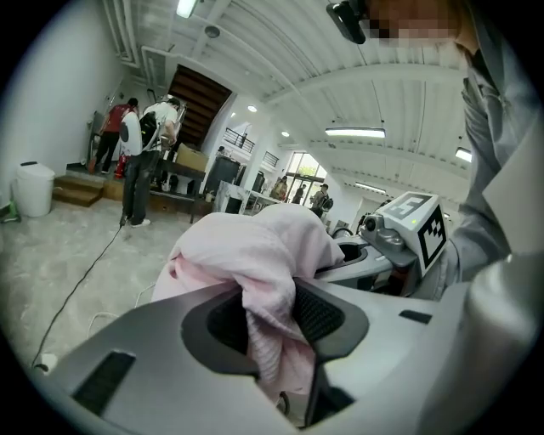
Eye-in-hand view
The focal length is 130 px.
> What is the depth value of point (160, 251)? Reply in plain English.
I'd estimate 1.00 metres.
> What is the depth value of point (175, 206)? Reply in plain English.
I'd estimate 1.99 metres.
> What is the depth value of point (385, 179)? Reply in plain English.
I'd estimate 3.46 metres.
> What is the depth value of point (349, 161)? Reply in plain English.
I'd estimate 3.64 metres.
